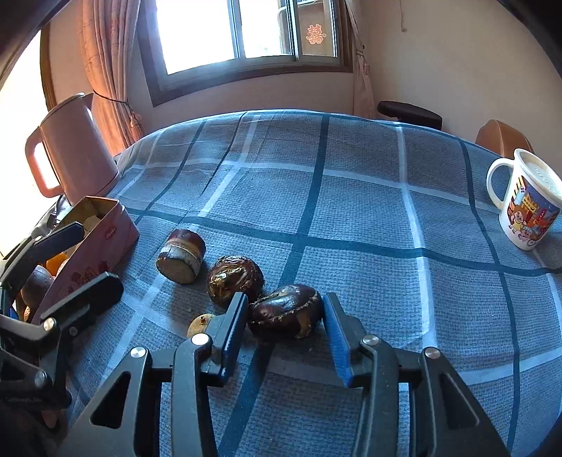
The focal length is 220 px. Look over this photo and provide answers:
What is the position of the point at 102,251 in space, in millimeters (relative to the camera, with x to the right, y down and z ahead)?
(-176, 9, 154)

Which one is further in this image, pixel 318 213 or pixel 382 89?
pixel 382 89

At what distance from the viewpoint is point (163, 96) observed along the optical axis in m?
0.790

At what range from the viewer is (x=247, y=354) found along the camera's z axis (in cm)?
11.8

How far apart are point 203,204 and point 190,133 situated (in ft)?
0.608

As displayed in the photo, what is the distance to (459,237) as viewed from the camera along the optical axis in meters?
0.162

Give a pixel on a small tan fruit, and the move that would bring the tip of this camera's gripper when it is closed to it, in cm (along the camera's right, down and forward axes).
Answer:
[199, 323], offset (-5.0, 1.1, -1.6)

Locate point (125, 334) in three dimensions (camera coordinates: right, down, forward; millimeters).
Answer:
(-125, 73, 125)

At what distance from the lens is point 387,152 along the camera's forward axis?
0.754 feet

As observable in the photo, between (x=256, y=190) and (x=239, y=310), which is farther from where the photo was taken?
(x=256, y=190)

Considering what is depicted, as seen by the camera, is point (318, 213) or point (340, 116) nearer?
point (318, 213)

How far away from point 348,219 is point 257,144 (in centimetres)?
16.7

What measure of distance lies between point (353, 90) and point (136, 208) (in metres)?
2.260

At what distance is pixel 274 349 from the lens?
119 mm

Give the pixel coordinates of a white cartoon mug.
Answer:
(525,207)

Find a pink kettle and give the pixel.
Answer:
(72,148)

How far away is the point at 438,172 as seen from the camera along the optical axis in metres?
0.210

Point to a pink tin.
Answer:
[95, 246]

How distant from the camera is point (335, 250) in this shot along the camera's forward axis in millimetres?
169

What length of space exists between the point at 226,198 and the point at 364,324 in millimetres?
180

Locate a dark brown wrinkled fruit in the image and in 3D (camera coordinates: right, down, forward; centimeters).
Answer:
[285,310], at (0.1, 3.3, 9.9)

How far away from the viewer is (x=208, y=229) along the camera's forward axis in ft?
0.644
